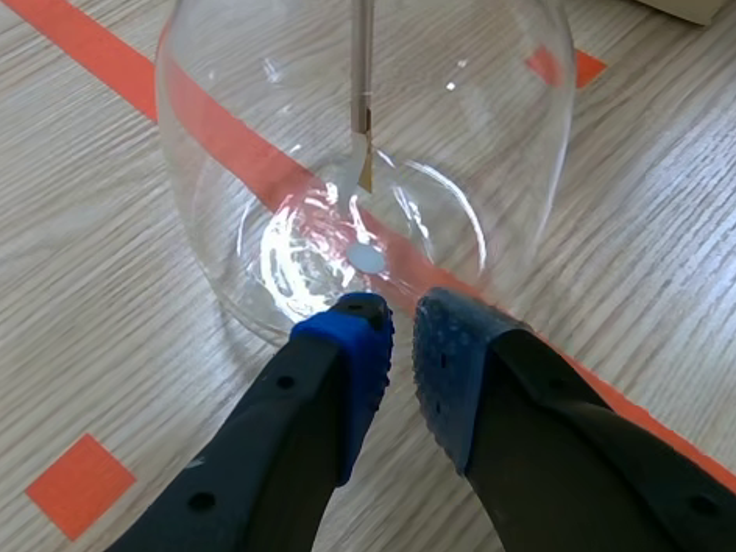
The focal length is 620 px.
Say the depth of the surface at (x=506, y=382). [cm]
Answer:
9.6 centimeters.
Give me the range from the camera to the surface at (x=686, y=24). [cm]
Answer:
24.4 centimeters.
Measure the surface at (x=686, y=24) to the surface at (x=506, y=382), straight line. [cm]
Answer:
21.5 centimeters.
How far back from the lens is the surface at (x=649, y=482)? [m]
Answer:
0.069 meters.
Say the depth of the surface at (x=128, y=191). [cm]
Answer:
20.3 centimeters.
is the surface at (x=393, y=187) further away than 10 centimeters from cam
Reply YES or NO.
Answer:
YES.
